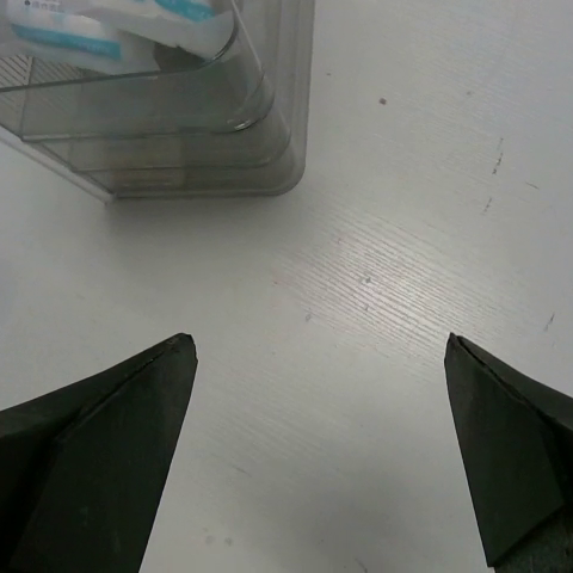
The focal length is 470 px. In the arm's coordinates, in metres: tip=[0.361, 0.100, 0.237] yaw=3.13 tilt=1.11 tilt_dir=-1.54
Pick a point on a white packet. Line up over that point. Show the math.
White packet: at (35, 29)
Spot straight below the gripper: (358, 376)
Gap right in the picture ≈ -0.178 m
Gap up in the picture ≈ 0.191 m
Picture right, in the arm's axes = (cos(yaw), sin(yaw)) = (cos(3.13), sin(3.13)) = (-1.000, 0.012)
Picture up, in the arm's axes = (-sin(yaw), cos(yaw)) = (-0.012, -1.000)
Move = gap right · picture right + gap up · picture up = -0.178 · (-1.000, 0.012) + 0.191 · (-0.012, -1.000) = (0.176, -0.193) m
New position = tip + move = (0.361, 0.100) + (0.176, -0.193) = (0.537, -0.093) m
Distance to move = √(0.176² + (-0.193)²) = 0.261 m
Lined up already (within 0.02 m)? 0.261 ≥ 0.02, so no
